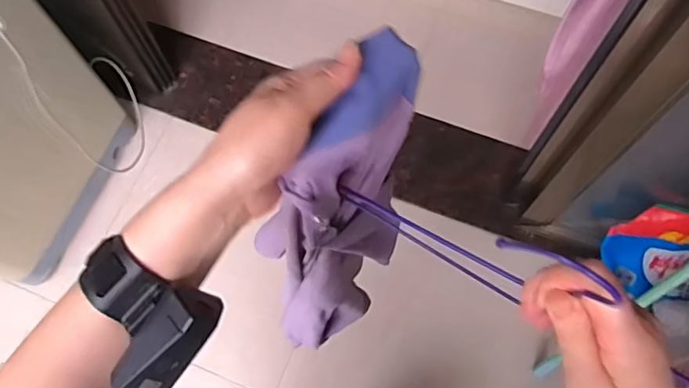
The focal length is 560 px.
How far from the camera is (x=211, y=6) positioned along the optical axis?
5.408 feet

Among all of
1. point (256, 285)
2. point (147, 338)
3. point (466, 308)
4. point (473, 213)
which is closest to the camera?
point (147, 338)

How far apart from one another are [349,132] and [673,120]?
1.042 m

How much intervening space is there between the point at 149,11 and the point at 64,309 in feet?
4.913

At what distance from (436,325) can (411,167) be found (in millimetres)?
428

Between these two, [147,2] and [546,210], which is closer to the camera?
[546,210]

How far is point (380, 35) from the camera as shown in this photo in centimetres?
34.8

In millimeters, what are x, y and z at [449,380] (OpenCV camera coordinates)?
(244, 437, 1306)

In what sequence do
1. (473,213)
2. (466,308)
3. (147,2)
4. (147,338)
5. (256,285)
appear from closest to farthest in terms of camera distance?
1. (147,338)
2. (256,285)
3. (466,308)
4. (473,213)
5. (147,2)

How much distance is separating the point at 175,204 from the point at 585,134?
896 mm

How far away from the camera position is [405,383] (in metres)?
1.325

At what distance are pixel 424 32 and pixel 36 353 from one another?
131.4 cm

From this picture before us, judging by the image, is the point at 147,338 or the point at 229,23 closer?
the point at 147,338

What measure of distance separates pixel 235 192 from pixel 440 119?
1279 mm

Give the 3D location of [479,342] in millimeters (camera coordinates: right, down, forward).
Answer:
(314, 344, 1297)

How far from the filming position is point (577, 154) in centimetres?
107.6

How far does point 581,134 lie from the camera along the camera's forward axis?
103.7 cm

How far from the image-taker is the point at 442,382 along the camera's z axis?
1.306 metres

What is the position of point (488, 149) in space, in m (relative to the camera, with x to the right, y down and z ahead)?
(0.400, -0.125, 1.548)

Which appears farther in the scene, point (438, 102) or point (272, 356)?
point (438, 102)

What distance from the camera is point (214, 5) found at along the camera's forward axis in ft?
5.400

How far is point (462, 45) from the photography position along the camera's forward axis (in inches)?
58.68

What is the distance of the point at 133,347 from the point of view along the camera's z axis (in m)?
0.311
